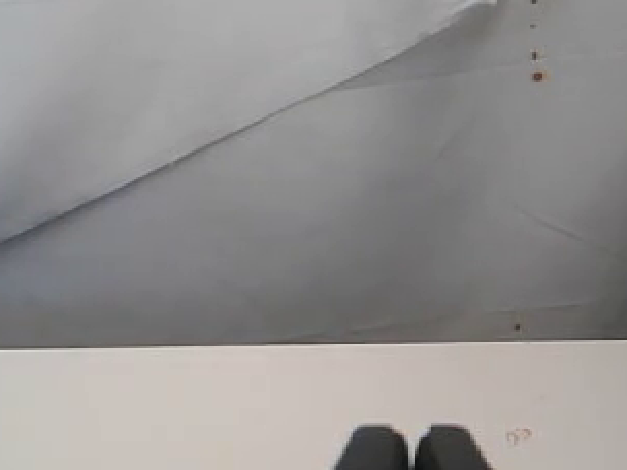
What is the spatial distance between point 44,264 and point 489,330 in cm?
44.0

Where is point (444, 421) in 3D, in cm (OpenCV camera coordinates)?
(7.9, 11.2, 60.4)

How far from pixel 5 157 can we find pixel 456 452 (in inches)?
36.07

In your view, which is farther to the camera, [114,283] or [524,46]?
[114,283]

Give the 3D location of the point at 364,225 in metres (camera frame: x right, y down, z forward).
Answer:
(0.049, -0.009, 0.977)

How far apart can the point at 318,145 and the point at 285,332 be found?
19.6 cm

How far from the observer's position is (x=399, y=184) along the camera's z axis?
961 millimetres

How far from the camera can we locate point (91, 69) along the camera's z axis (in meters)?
0.94

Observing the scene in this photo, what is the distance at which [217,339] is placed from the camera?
1.03 metres

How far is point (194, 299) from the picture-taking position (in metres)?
1.01

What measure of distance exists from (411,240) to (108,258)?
0.29 metres

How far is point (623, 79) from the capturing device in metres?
0.92

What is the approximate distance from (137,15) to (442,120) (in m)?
0.29

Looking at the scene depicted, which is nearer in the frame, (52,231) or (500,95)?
(500,95)

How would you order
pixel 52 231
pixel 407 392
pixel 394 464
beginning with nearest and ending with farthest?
pixel 394 464
pixel 407 392
pixel 52 231

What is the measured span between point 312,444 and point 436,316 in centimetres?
43.4

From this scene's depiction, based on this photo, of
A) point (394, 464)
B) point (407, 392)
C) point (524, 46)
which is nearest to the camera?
point (394, 464)

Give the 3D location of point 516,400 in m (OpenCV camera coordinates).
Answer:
(0.127, 0.104, 0.623)

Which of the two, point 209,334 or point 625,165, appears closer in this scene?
point 625,165

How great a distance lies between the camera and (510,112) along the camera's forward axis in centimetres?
93.4

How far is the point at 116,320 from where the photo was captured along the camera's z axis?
1.02 m

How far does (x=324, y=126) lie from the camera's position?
3.107ft

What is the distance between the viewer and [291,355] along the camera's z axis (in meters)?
0.70
